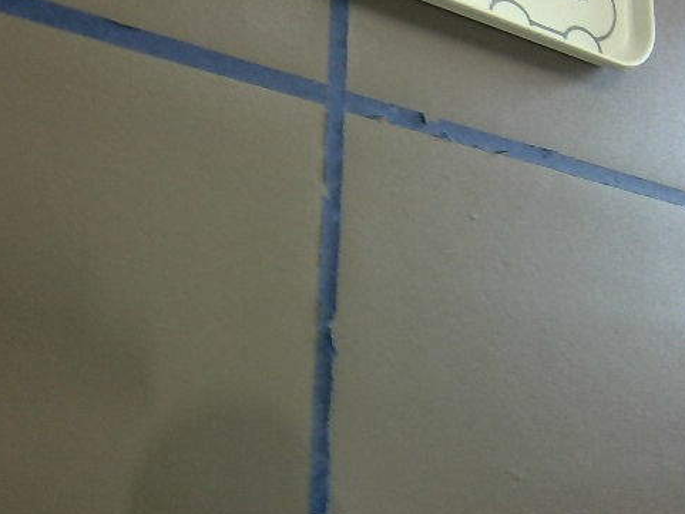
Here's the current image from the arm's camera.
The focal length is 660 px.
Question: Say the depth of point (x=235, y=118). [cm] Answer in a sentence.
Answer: Point (x=235, y=118) sits 27.5 cm from the camera.

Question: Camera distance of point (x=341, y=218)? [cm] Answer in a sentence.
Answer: From the viewpoint of this photo, point (x=341, y=218) is 29.3 cm away.

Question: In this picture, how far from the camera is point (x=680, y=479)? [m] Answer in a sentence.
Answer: Seen from the camera, point (x=680, y=479) lies at a depth of 0.378 m.

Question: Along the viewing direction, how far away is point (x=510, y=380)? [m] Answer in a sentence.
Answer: From where the picture was taken, point (x=510, y=380) is about 0.327 m away.

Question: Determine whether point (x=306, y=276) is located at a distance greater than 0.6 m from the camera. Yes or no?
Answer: no

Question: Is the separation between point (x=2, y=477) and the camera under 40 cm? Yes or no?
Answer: yes

